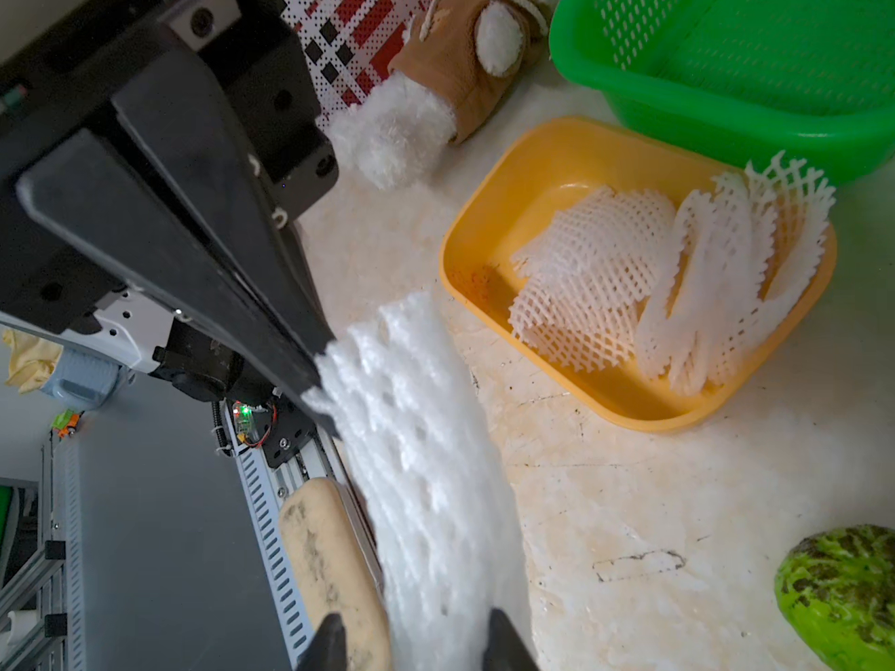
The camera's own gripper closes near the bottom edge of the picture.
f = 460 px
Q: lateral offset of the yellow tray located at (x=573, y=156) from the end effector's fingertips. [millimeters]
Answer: 140 millimeters to the right.
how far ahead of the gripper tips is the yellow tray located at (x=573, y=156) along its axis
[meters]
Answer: 0.366 meters or so.
